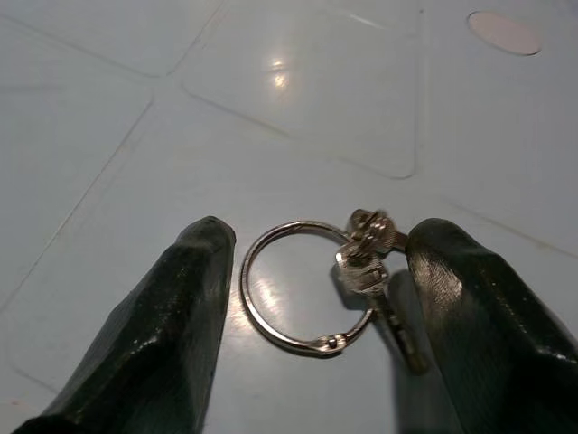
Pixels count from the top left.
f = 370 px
Query: What's farther from the viewpoint: the surface at (368, 344) or the surface at (82, 28)?
Result: The surface at (82, 28) is further away.
Query: Say how far the surface at (105, 236) is from the surface at (500, 323).
Result: About 0.102 m.
Query: From this vantage point, how far off is the surface at (105, 236)?
Result: The camera is 0.107 m from the surface at (105, 236).
Query: Please verify whether the lens is less than 0.2 m from the surface at (405, 204). True or false?
Result: true
Query: How far does the camera sit from the surface at (259, 202)?
Result: About 0.123 m from the camera.
